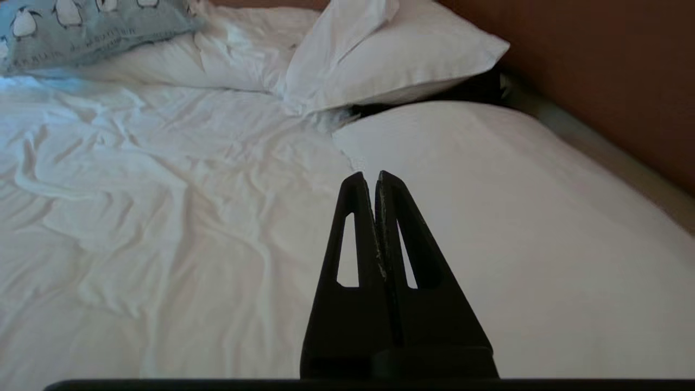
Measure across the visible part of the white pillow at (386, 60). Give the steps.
Real size ~ 52.5 cm
Opposite edges: (288, 105), (470, 23)
Size in the image = sqrt((470 - 288)**2 + (105 - 23)**2) = 200 px
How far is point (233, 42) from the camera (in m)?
1.126
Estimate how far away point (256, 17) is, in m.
1.571
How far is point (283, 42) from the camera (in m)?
1.213
